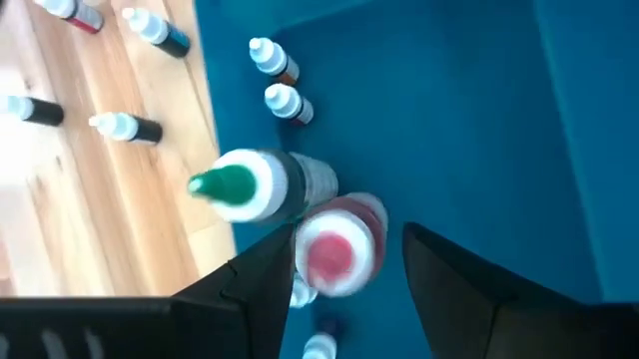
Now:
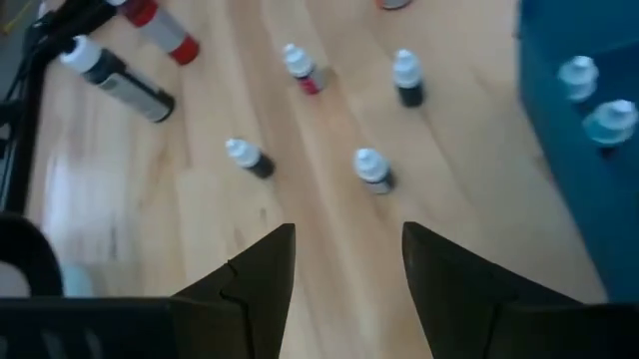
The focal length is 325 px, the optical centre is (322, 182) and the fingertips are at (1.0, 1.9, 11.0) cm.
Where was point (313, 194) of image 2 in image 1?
[98, 144]
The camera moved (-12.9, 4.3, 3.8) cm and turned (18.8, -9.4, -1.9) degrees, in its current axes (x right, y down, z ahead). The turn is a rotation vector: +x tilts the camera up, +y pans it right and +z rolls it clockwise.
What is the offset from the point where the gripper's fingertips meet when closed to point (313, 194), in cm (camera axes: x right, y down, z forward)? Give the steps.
Same point in image 1: (98, 144)
Lens distortion: small
Without the rotation = (98, 144) rotated by (-18.8, 9.4, 1.9) degrees = (167, 245)
Shift in x = 167 - 313 = -146 px
Pixels from centre = 167 - 322 = -155 px
Depth = (focal length * move right - pixels from centre * move ahead) / shift = (325 * (-12.9) - (-155) * 3.8) / (-146) = (-4192.5 - (-589)) / (-146) = -3603.5 / (-146) = 24.7 cm
Right of the camera = (x - centre x) * depth / focal length = (313 - 322) * 24.7 / 325 = -0.7 cm
Down from the camera = (y - centre y) * depth / focal length = (194 - 182) * 24.7 / 325 = 0.9 cm
Offset = (right, down, depth) - fingertips = (-0.7, 0.9, 24.7) - (1.0, 1.9, 11.0) = (-1.7, -1.0, 13.7) cm
Would closing now pinch that exact spot? no
